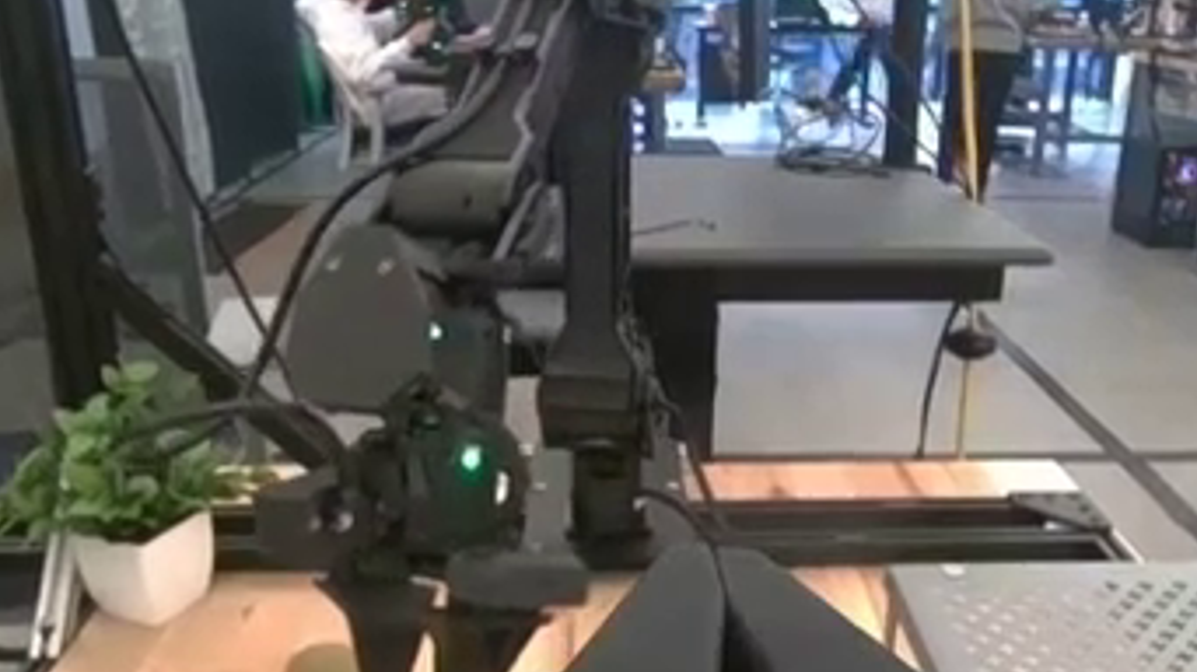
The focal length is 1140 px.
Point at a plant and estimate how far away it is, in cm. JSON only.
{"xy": [113, 477], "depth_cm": 72.0}
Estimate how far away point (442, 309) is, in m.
0.48
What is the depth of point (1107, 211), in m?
5.92
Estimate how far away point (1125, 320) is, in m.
4.31
